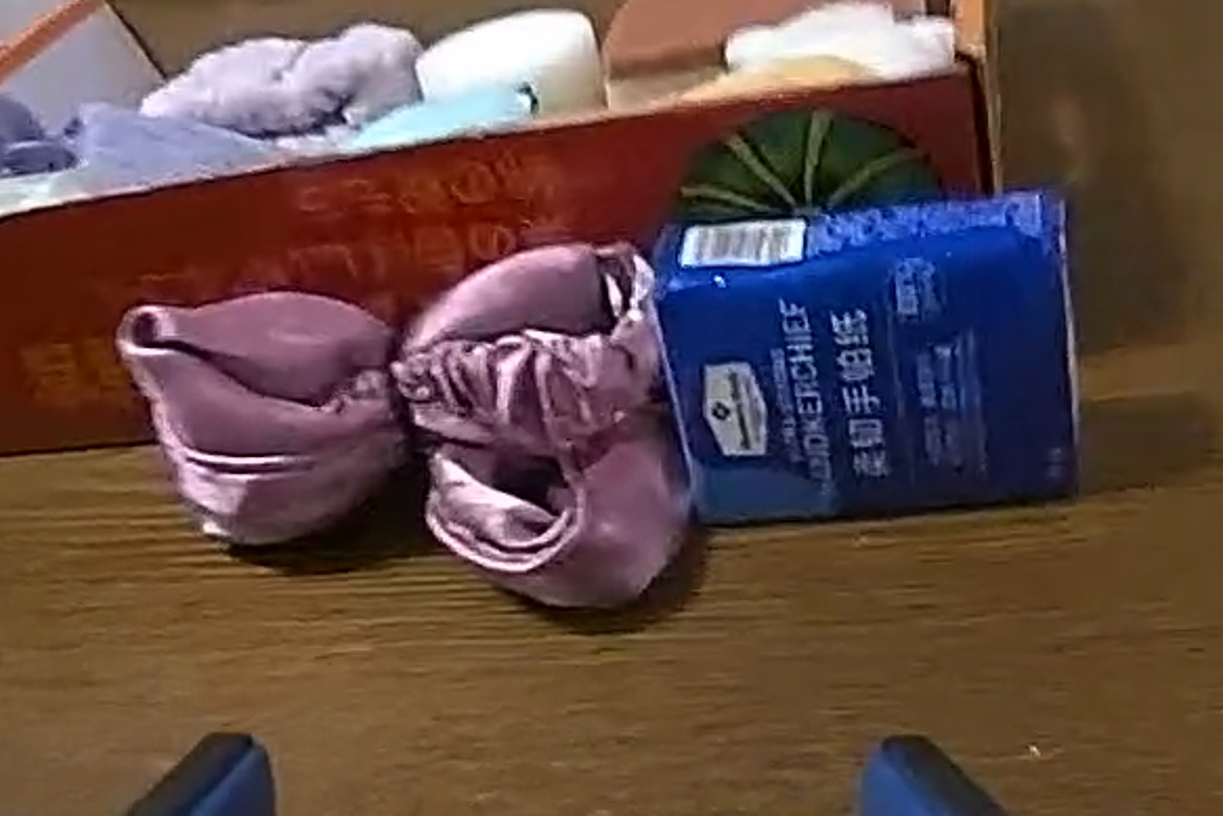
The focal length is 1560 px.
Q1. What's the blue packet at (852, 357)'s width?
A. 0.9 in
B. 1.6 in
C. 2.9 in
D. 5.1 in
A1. C

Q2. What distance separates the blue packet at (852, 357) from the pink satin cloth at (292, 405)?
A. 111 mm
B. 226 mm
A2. A

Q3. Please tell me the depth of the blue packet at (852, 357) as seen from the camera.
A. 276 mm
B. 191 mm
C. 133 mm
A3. A

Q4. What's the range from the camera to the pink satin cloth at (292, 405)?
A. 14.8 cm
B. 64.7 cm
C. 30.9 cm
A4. C

